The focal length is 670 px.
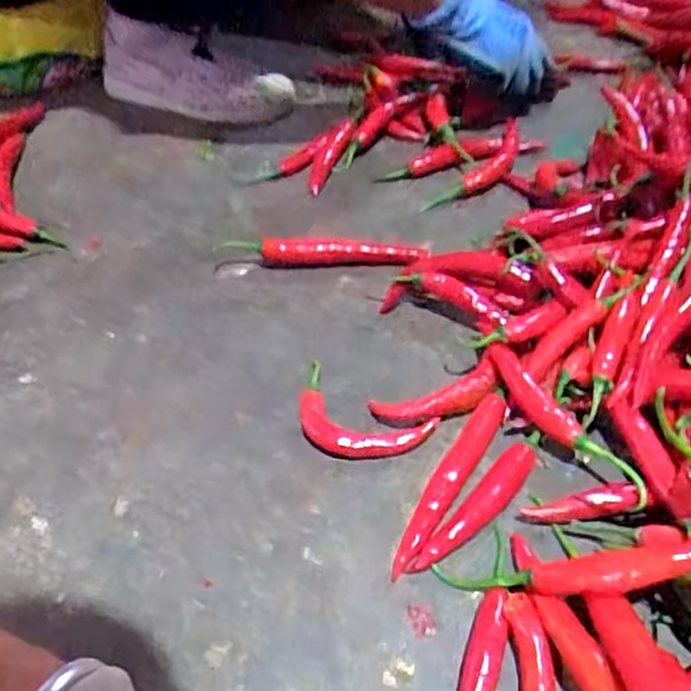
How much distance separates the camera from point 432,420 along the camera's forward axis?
437 mm

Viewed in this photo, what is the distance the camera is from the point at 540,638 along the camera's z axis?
1.087 feet

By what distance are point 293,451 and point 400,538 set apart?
9.7 centimetres

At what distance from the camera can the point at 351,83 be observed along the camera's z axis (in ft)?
2.489

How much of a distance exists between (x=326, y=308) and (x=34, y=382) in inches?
9.02

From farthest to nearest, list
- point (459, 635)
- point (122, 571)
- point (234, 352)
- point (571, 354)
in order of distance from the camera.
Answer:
point (234, 352), point (571, 354), point (122, 571), point (459, 635)

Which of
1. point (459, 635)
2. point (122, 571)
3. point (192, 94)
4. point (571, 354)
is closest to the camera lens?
point (459, 635)

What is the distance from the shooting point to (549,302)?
0.462 metres

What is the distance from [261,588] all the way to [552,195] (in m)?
0.391

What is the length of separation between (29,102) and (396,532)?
0.709m

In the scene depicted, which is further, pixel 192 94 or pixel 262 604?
pixel 192 94

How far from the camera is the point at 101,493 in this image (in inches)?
17.20

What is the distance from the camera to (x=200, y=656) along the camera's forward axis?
0.364m

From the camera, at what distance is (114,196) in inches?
25.93

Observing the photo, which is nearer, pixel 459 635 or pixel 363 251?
pixel 459 635

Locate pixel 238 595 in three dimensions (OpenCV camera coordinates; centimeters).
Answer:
(-6.2, 14.4, 38.6)

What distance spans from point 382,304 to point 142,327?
7.62 inches

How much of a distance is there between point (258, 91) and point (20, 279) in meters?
0.321

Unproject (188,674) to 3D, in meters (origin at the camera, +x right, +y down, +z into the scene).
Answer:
(-0.084, 0.176, 0.359)

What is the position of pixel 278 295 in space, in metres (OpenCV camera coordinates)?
(-0.055, -0.041, 0.548)

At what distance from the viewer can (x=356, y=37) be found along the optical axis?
783 mm

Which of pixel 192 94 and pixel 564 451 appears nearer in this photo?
pixel 564 451

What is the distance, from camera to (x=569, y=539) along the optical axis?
395 millimetres
